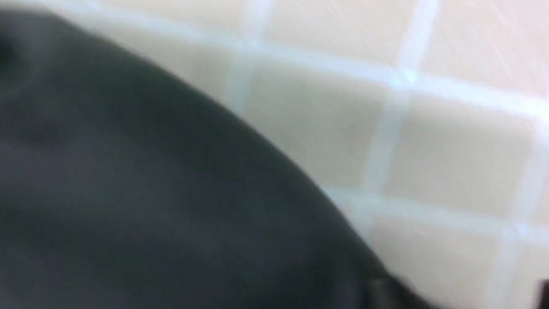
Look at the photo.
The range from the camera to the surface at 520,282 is 18.6 cm.
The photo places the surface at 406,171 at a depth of 18.0 cm.
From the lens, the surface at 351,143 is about 17.8 cm away.
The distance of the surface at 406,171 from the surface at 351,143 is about 2.0 cm.
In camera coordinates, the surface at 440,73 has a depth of 17.9 cm.
